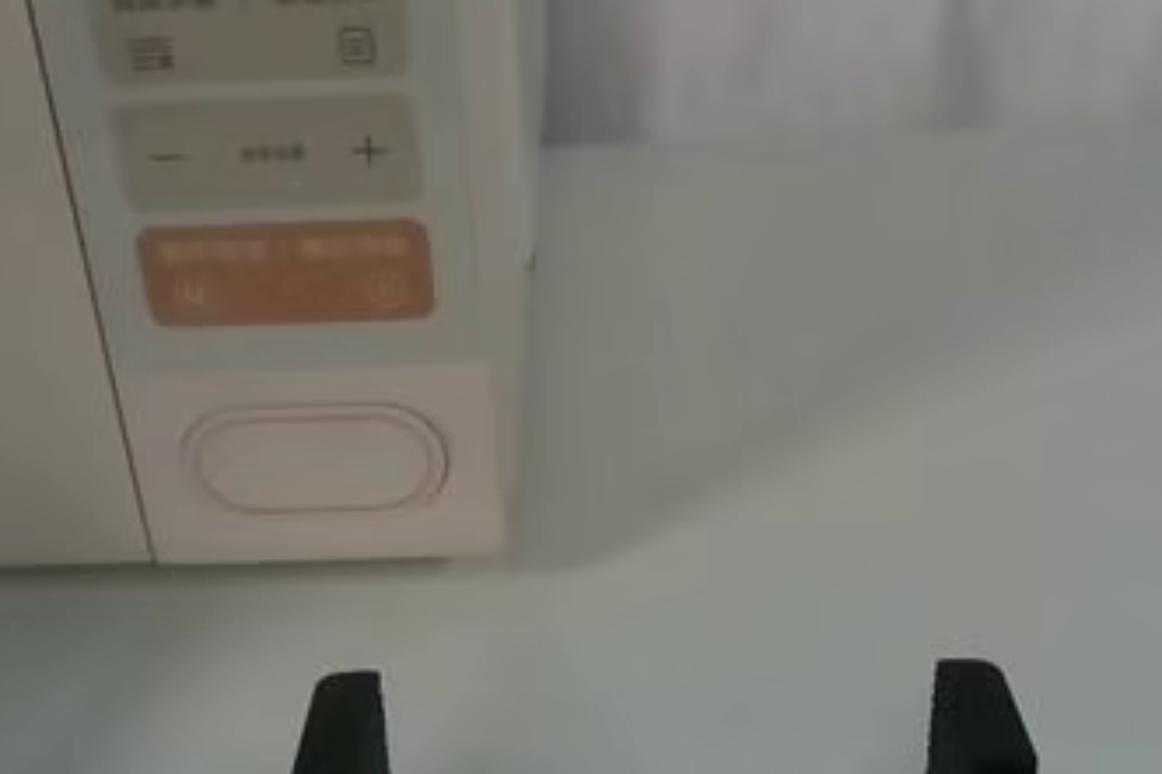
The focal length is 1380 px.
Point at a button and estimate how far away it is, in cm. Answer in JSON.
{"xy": [295, 460], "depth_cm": 29.9}
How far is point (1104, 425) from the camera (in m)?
0.375
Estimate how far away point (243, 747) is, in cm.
28.1
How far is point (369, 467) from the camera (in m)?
0.300
